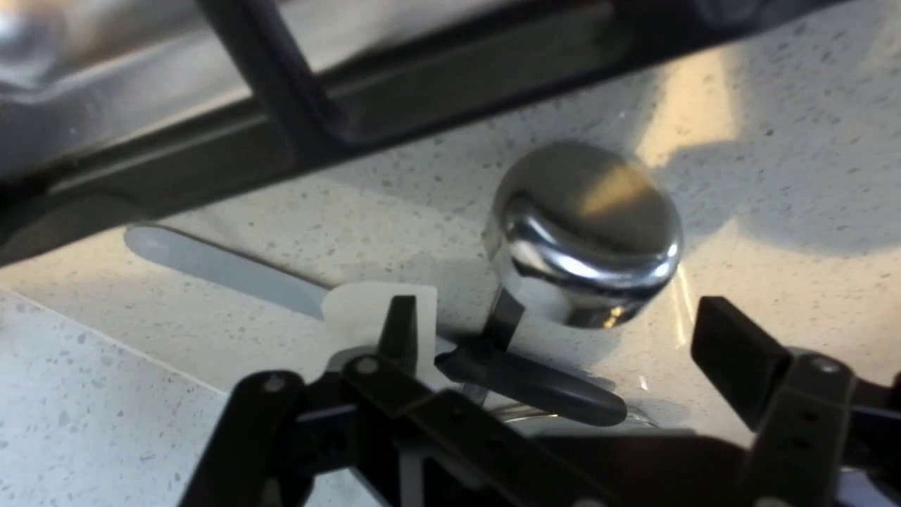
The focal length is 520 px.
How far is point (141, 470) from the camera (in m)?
0.26
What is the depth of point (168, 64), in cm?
14.1
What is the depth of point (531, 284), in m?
0.16
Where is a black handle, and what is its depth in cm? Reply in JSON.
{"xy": [521, 379], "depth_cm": 28.2}
